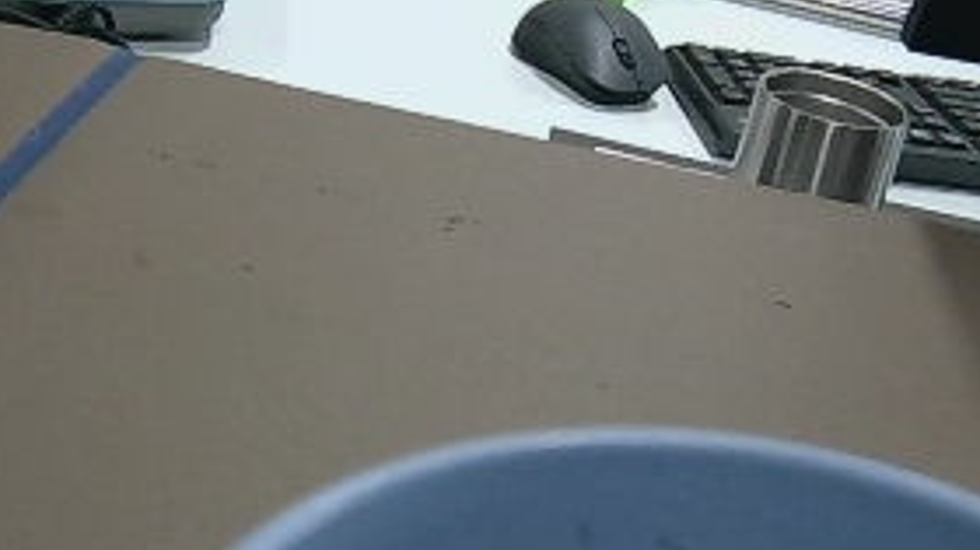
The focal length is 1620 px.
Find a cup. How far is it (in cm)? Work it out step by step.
Pixel: (820, 134)
Edge pixels: (751, 114), (899, 157)
Size in pixels = sqrt((899 - 751)**2 + (157 - 114)**2) = 154 px
Real size ~ 5.5 cm
Depth = focal length * real size / size in pixels = 1620 * 5.5 / 154 = 57.9 cm
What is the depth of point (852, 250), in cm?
52.3
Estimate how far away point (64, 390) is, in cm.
36.7
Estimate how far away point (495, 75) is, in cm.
89.7
